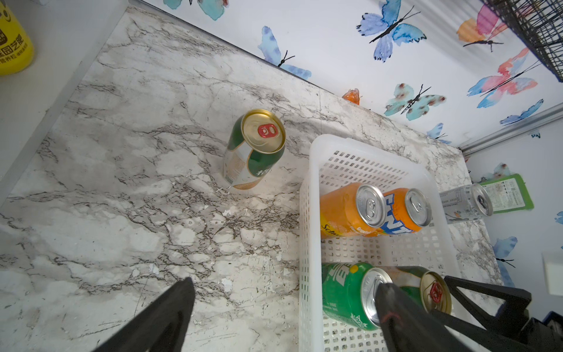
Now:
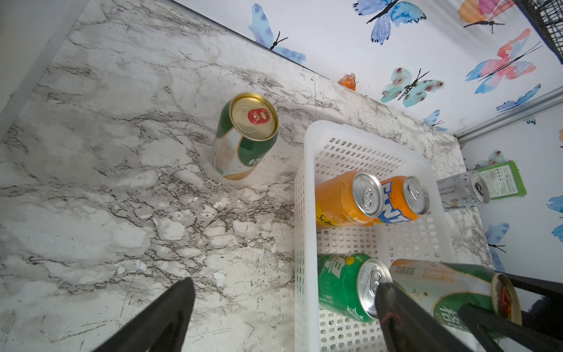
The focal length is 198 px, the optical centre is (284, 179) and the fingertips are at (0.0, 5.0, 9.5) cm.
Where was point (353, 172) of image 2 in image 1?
[357, 183]
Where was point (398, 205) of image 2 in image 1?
[400, 216]
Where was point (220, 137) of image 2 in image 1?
[231, 149]
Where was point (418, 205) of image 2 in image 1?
[421, 217]
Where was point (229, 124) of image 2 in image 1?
[241, 138]
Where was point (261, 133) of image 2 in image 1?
[269, 146]
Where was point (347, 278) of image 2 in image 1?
[351, 286]
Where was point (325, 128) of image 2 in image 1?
[330, 141]
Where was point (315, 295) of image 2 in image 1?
[319, 301]
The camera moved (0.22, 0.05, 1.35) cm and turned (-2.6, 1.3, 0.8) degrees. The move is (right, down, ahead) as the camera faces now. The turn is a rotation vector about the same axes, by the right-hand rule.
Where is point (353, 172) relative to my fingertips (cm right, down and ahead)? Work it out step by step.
Match in image 1: (357, 183)
Lens distortion: small
Without the rotation = (357, 183) rotated by (2.6, -1.3, -0.8) degrees = (352, 173)
Shift in x = 352 - 353 = -1 px, too small to triangulate
Estimated depth ~ 24.1 cm
Right of the camera = (x - centre x) * depth / focal length = (353 - 284) * 24.1 / 198 = 8.4 cm
Down from the camera = (y - centre y) * depth / focal length = (172 - 179) * 24.1 / 198 = -0.9 cm
Offset = (right, down, depth) - fingertips = (8.4, -0.9, 24.1) - (0.0, 5.0, 9.5) = (8.4, -5.9, 14.6) cm
Between the fingers? no
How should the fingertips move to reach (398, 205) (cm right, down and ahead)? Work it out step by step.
Match in image 1: (400, 216)
Lens distortion: small
Without the rotation = (400, 216) rotated by (2.6, -1.3, -0.8) degrees = (394, 205)
Shift in x = 394 - 398 = -4 px, too small to triangulate
Estimated depth ~ 27.4 cm
Right of the camera ~ 15.8 cm
Down from the camera ~ 3.4 cm
Offset = (right, down, depth) - fingertips = (15.8, 3.4, 27.4) - (0.0, 5.0, 9.5) = (15.8, -1.6, 17.9) cm
Between the fingers? no
